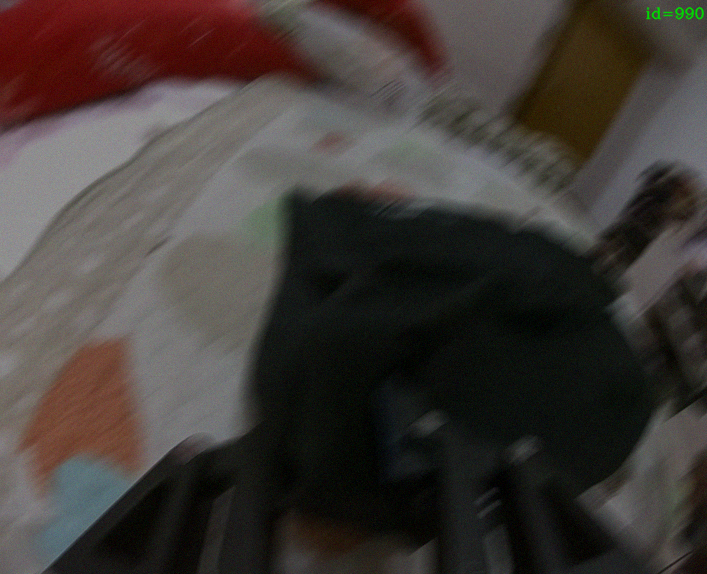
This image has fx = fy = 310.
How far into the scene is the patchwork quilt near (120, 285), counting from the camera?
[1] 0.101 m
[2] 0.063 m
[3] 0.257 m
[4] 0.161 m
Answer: [4]
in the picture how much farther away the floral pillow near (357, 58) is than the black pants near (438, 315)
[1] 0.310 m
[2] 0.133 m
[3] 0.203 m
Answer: [1]
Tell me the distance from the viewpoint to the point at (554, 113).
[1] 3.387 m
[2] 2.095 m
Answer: [2]
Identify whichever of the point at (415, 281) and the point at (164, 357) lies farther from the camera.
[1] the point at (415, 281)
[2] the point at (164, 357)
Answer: [1]
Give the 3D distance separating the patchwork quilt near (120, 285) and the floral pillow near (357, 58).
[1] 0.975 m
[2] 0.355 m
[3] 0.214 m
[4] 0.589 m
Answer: [4]
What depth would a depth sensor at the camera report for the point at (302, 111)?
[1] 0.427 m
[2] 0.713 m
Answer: [1]
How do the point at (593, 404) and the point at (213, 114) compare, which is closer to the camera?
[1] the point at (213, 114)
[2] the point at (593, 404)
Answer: [2]
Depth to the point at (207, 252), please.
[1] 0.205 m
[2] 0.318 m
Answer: [1]
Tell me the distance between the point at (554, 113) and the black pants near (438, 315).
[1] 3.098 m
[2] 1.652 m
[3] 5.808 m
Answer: [1]
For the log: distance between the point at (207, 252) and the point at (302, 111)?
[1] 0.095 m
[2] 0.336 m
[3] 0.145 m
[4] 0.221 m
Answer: [2]
